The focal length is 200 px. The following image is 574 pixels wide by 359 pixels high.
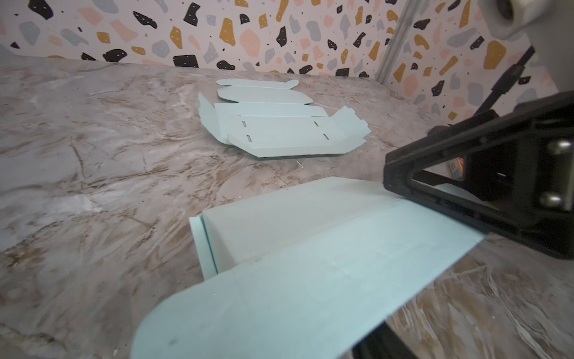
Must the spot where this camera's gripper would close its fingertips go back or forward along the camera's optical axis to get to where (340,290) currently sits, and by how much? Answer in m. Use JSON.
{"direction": "back", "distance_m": 0.021}

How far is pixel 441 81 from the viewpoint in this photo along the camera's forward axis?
605mm

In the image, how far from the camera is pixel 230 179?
261mm

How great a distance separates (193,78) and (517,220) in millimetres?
542

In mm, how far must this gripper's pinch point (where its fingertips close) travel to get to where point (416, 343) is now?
150

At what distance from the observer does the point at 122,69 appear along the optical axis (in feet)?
1.415

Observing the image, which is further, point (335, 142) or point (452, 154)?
point (335, 142)

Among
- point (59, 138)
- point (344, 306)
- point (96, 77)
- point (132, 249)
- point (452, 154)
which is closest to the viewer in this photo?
point (344, 306)

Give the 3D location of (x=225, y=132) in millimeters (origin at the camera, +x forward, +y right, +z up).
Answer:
(320, -92, 83)

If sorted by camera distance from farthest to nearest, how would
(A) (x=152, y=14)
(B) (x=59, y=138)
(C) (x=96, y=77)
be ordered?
(A) (x=152, y=14) > (C) (x=96, y=77) > (B) (x=59, y=138)

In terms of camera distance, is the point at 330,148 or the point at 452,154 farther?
the point at 330,148

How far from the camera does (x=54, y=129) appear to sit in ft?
0.885

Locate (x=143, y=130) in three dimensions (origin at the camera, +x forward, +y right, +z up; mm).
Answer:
(300, -208, 81)

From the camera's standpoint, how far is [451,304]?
196mm

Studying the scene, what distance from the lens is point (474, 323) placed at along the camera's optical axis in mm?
187

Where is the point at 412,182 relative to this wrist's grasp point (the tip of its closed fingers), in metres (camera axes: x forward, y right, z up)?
(0.030, 0.080, 0.055)

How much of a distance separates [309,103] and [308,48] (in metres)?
0.253

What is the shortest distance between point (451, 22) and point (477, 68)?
0.149 metres

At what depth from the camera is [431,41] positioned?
24.18 inches

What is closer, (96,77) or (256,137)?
(256,137)

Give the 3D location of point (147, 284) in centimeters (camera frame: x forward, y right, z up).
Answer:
(16.4, -11.0, -7.2)

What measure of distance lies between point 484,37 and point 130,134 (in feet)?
2.666

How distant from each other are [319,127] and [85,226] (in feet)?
1.185

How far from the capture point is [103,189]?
0.218 m

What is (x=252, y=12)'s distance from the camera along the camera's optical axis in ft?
1.667

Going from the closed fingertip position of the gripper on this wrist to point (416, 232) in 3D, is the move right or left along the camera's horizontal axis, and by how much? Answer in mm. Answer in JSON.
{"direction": "right", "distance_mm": 69}

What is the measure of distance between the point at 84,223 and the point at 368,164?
36.6 cm
